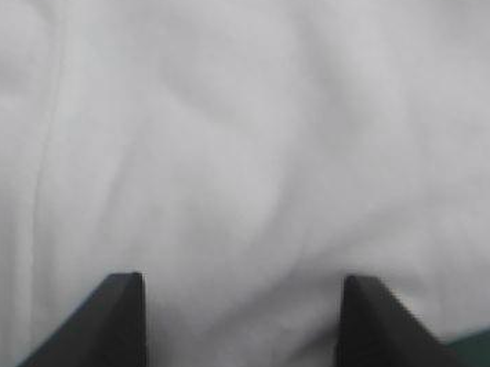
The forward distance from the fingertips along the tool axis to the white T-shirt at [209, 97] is 2.7 centimeters.
